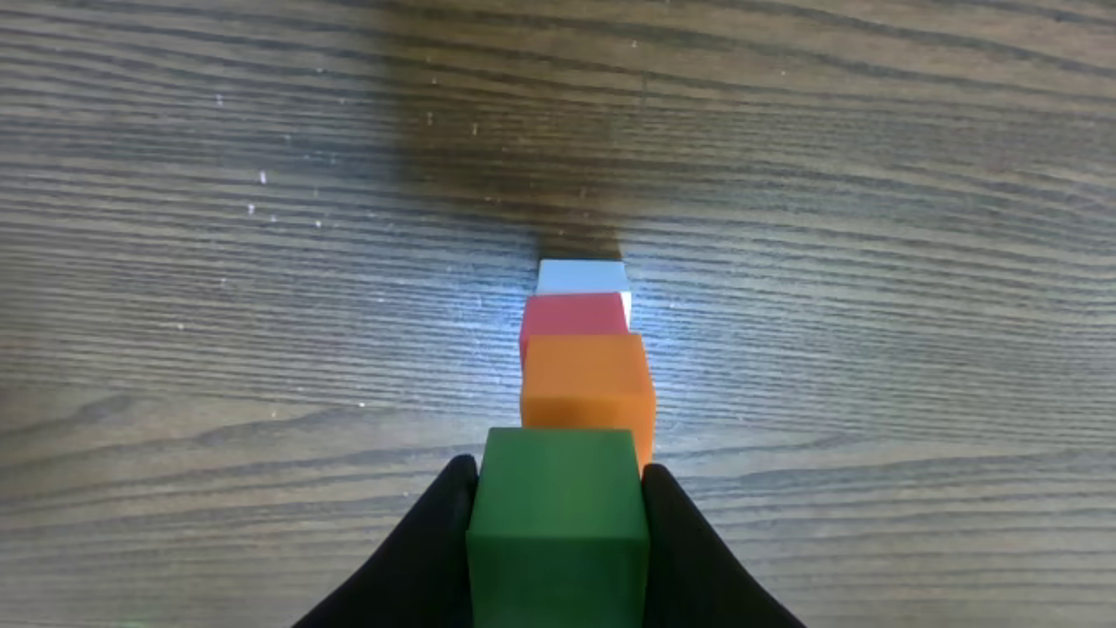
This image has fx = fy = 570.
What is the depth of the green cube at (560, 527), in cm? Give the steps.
True size ≈ 2.5 cm
Endpoints: (469, 527), (646, 527)
Apparent size = 646 - 469 = 177 px
Distance from the camera = focal length × true size / apparent size = 570 × 2.5 / 177 = 8.1 cm
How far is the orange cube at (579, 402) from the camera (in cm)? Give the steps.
True size ≈ 2.5 cm
Endpoints: (522, 402), (654, 402)
Apparent size = 654 - 522 = 132 px
Distance from the camera = focal length × true size / apparent size = 570 × 2.5 / 132 = 10.8 cm
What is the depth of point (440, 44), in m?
0.153
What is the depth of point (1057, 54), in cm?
15.2
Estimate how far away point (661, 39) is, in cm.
15.2
